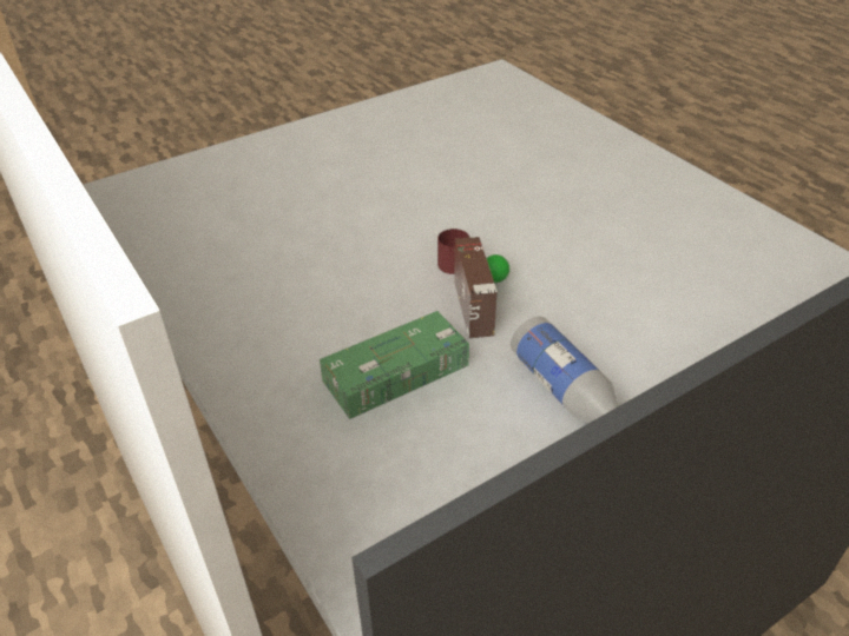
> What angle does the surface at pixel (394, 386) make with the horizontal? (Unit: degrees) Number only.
90
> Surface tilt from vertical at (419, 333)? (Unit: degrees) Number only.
90
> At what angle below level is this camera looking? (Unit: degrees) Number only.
41
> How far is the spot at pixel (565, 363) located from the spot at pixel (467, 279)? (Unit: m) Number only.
0.183
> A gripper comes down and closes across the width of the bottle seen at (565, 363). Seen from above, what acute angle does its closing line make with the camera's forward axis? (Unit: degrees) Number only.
61
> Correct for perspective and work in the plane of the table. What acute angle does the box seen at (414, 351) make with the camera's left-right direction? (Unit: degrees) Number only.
31
